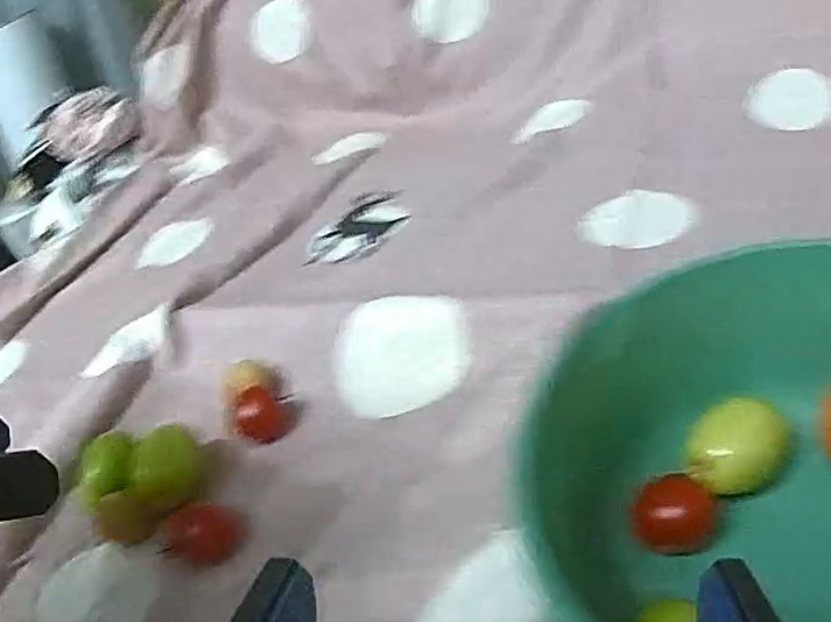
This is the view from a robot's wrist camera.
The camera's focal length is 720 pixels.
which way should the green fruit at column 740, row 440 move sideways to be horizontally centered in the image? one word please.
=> Left.
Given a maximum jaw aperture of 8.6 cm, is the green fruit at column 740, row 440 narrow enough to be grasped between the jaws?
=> Yes.
